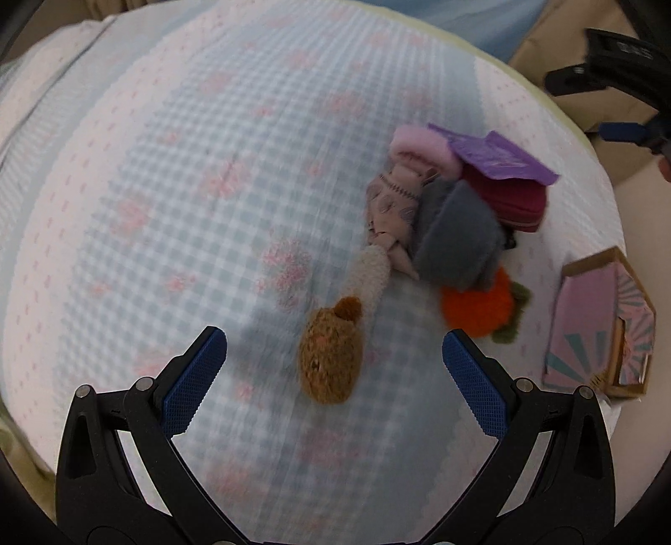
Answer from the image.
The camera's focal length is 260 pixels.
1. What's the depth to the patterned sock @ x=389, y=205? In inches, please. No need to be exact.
Around 8 inches
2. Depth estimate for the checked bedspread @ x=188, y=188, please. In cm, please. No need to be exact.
Around 19 centimetres
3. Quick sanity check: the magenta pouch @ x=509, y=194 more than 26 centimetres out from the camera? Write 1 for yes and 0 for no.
0
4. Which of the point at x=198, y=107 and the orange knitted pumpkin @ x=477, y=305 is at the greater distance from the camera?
The point at x=198, y=107
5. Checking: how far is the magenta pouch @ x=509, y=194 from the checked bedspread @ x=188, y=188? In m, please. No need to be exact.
Around 0.28 metres
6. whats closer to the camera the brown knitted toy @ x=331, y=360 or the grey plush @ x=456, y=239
The brown knitted toy
